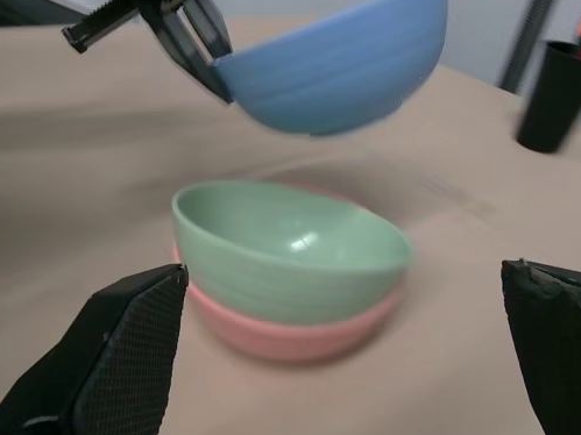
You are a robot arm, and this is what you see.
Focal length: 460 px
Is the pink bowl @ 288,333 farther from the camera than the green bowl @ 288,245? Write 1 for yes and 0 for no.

0

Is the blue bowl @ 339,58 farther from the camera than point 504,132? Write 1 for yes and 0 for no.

0

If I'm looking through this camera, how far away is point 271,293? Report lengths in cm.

21.1 cm from the camera.

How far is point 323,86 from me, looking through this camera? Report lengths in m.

Maybe 0.253 m.

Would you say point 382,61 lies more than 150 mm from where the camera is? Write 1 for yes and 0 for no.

1

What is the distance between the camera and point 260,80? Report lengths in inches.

The depth is 10.3 in.

